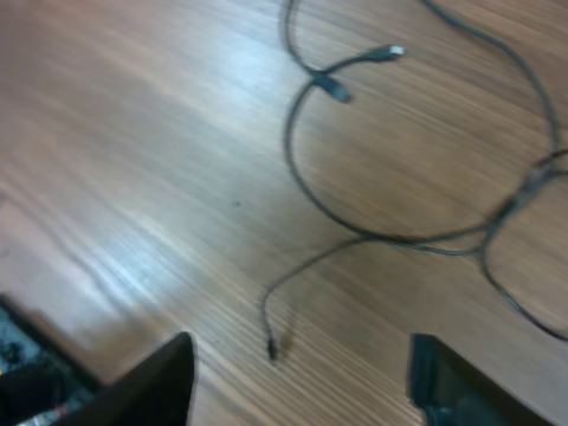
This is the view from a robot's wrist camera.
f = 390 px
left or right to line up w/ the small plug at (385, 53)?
Right

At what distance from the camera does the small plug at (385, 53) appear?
37.1 cm

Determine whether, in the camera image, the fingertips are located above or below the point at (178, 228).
Below

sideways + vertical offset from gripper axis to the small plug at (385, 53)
Right 7.2 cm, up 5.7 cm

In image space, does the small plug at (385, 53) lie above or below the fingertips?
Above

